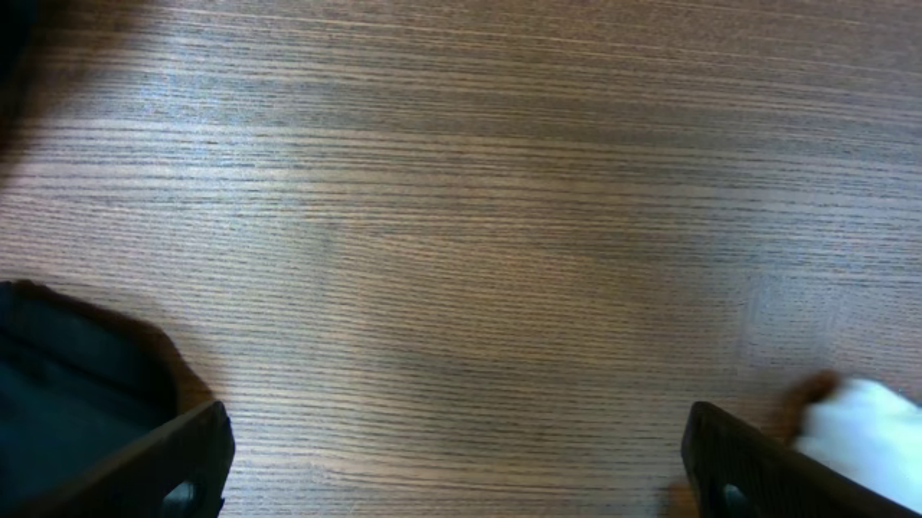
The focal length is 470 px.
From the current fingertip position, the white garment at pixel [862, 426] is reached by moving 0.17m to the right, 0.08m down and 0.07m forward.
